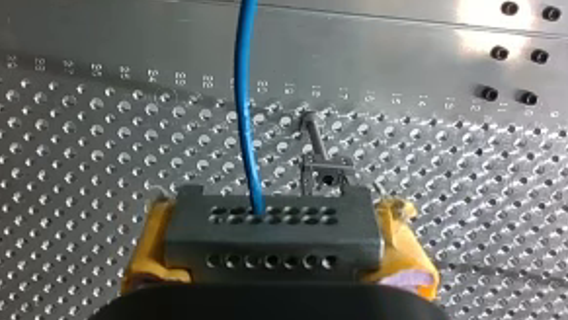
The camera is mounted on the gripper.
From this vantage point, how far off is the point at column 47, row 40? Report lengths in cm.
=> 41.6 cm
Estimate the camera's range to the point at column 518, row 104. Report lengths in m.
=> 0.444 m
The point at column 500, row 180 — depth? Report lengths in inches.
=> 18.3 in
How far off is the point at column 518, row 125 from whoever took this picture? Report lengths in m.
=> 0.450 m
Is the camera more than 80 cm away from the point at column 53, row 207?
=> No
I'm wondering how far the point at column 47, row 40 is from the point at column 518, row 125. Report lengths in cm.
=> 35.1 cm
